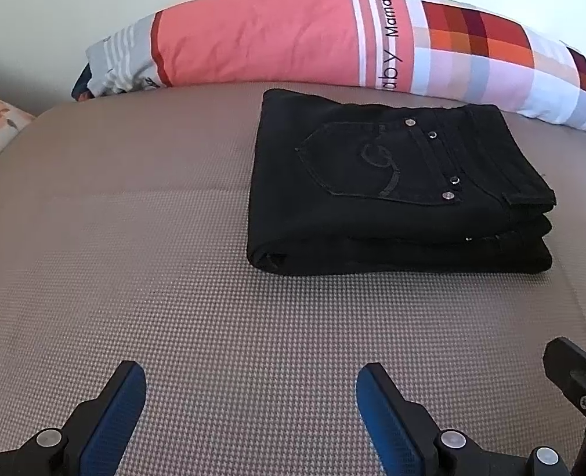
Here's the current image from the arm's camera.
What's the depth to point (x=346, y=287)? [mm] 240 mm
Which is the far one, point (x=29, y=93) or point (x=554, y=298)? point (x=29, y=93)
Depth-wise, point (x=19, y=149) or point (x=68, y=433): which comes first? point (x=68, y=433)
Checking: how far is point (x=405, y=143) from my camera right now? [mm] 311 mm
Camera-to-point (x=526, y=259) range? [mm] 241 mm
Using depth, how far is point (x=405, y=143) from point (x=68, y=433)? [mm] 324 mm
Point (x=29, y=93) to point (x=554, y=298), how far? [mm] 914 mm
